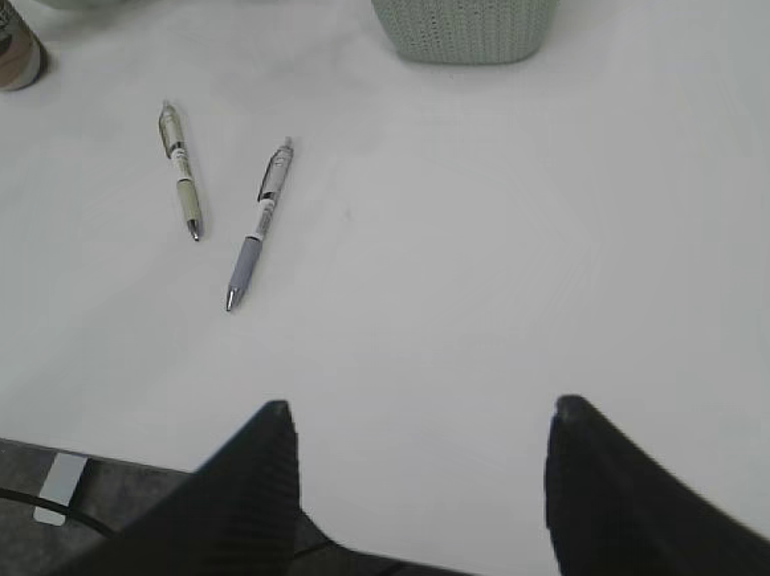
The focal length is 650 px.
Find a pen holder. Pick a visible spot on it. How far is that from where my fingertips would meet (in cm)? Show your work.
Where the fingertips would meet: at (417, 417), depth ≈ 12.1 cm
Pen holder: at (449, 24), depth ≈ 47.8 cm
Forward = object depth - fingertip depth = 47.8 - 12.1 = 35.7 cm
Right of the fingertips ≈ 2.0 cm
Down from the fingertips ≈ -21.3 cm
Total distance = sqrt(forward^2 + right^2 + down^2) = sqrt(35.7^2 + 2.0^2 + (-21.3)^2) = 41.6 cm
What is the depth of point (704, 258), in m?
0.412
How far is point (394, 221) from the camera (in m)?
0.459
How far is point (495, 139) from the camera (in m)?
0.482
